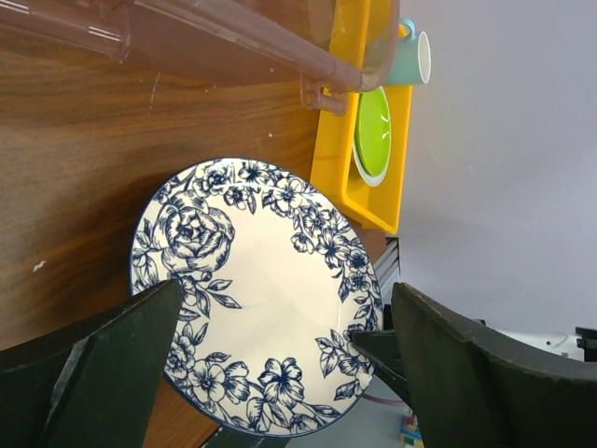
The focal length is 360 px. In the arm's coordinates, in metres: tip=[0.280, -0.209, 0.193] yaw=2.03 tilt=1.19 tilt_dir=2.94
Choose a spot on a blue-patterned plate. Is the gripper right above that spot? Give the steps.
Blue-patterned plate: at (272, 268)
Where the gripper would land: (65, 258)
Gap right in the image ≈ 0.115 m
Gap up in the image ≈ -0.012 m
Image right, in the arm's axes = (cos(yaw), sin(yaw)) = (cos(2.03), sin(2.03)) = (-0.443, 0.896)
Image up, in the arm's axes = (-sin(yaw), cos(yaw)) = (-0.896, -0.443)
Move = gap right × image right + gap up × image up = 0.115 × (-0.443, 0.896) + (-0.012) × (-0.896, -0.443) = (-0.040, 0.108) m
Target = tip + move = (0.280, -0.209) + (-0.040, 0.108) = (0.240, -0.101) m
Length of the move = √((-0.040)² + 0.108²) = 0.115 m
Lined up (within 0.02 m)? 0.115 ≥ 0.02, so no
